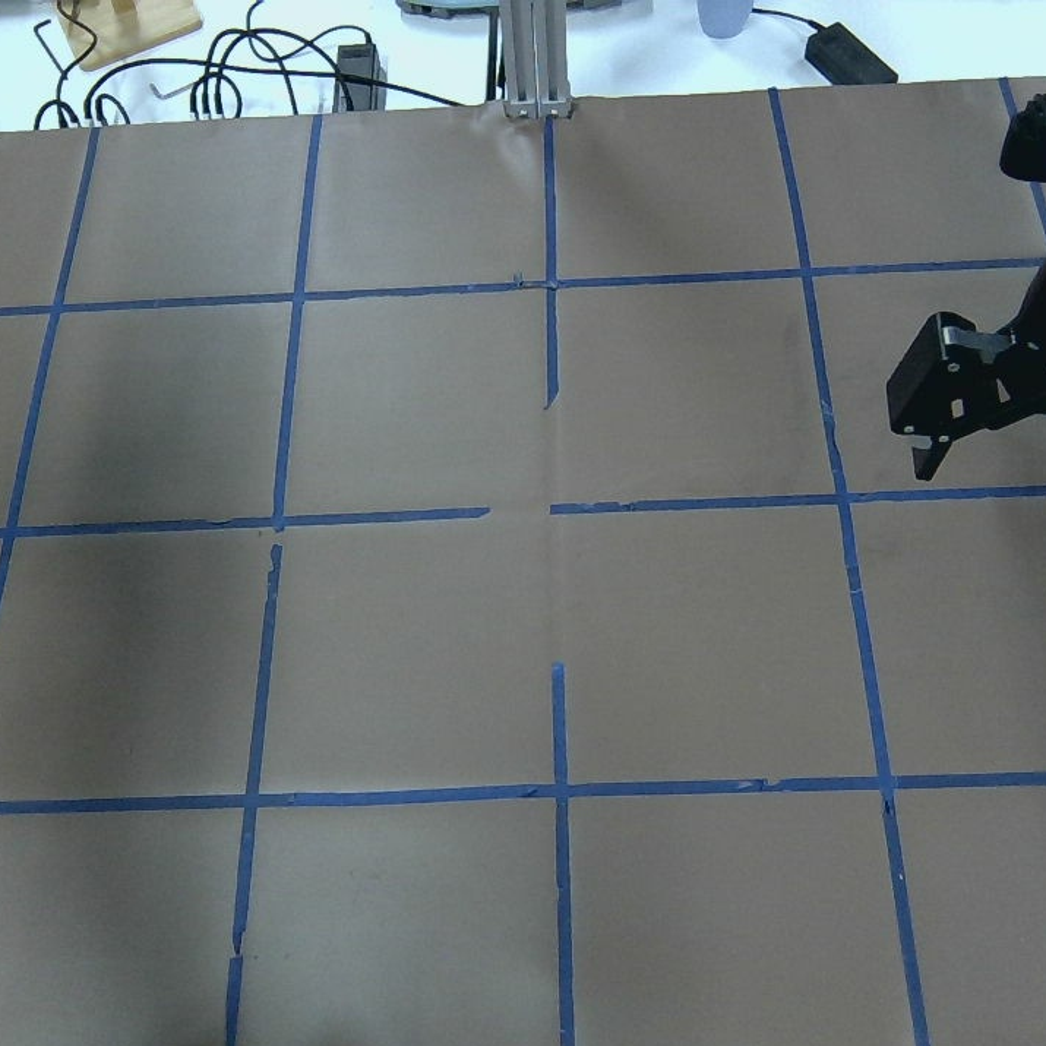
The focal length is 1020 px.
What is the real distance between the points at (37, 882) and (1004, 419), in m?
0.741
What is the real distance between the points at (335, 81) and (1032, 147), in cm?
93.9
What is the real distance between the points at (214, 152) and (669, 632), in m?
0.704
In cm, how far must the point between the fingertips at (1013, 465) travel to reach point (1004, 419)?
7.3
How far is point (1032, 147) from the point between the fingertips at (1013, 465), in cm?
16.6
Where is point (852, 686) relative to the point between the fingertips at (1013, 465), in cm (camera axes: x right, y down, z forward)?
0.3, 15.8, 27.6
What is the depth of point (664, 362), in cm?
94.3
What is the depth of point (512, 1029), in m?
0.719
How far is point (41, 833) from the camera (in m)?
0.797
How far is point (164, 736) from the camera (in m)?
0.827
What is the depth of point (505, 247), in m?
1.000
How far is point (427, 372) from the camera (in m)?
0.949
